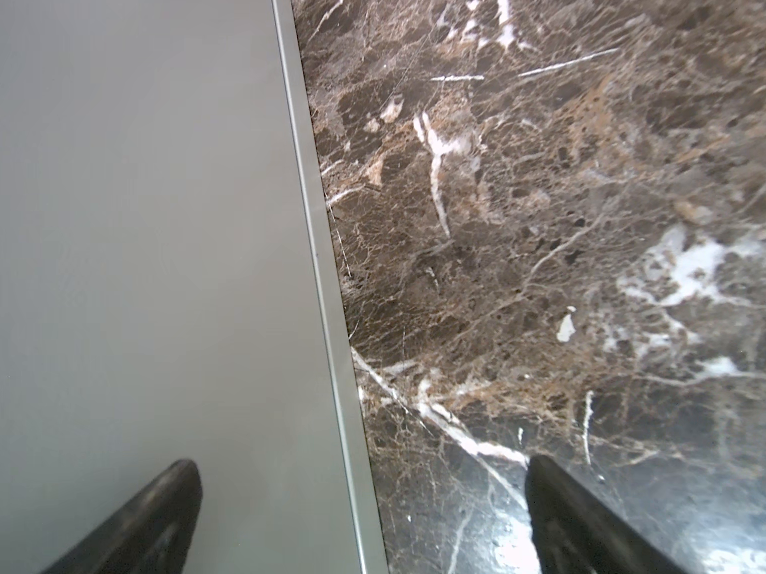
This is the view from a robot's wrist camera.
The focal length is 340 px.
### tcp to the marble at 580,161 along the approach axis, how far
approx. 94mm

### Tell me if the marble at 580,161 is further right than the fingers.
yep

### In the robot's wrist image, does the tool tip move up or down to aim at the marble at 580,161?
up

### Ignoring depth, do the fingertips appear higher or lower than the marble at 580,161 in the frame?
lower

